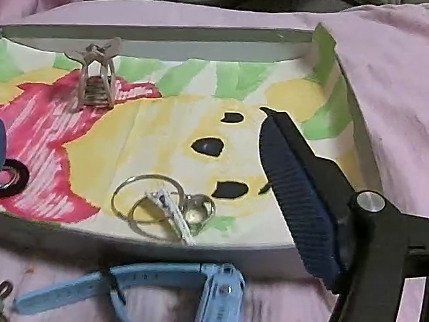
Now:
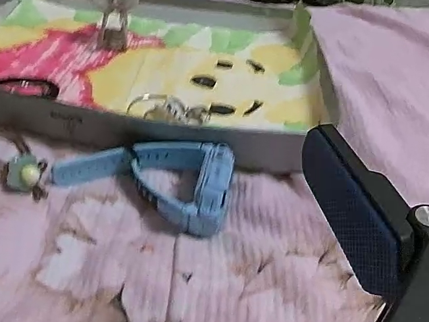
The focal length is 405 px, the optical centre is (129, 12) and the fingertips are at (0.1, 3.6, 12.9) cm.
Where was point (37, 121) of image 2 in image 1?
out of view
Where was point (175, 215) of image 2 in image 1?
out of view
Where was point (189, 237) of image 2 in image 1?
out of view
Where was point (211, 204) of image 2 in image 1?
out of view
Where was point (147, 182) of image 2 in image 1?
[132, 320]
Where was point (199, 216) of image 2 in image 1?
out of view
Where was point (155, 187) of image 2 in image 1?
out of view
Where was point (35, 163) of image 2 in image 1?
out of view
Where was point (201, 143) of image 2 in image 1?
[200, 265]
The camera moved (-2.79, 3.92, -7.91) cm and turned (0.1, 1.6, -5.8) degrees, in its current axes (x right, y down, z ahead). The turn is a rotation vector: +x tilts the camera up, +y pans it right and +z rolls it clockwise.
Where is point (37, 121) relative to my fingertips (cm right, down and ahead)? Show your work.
Same point in image 1: out of view, so can't triangulate
Estimated depth ~ 27.5 cm
Right of the camera ~ -6.5 cm
Down from the camera ~ 7.7 cm
From the fingertips = (right, down, depth) - fingertips = (-6.5, 7.7, 27.5) - (0.1, 3.6, 12.9) = (-6.6, 4.1, 14.6) cm
Between the fingers? no
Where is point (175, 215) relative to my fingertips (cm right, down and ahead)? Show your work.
Same point in image 1: out of view, so can't triangulate
Estimated depth ~ 20.2 cm
Right of the camera ~ 2.5 cm
Down from the camera ~ 11.2 cm
From the fingertips = (right, down, depth) - fingertips = (2.5, 11.2, 20.2) - (0.1, 3.6, 12.9) = (2.4, 7.6, 7.3) cm
Between the fingers? no
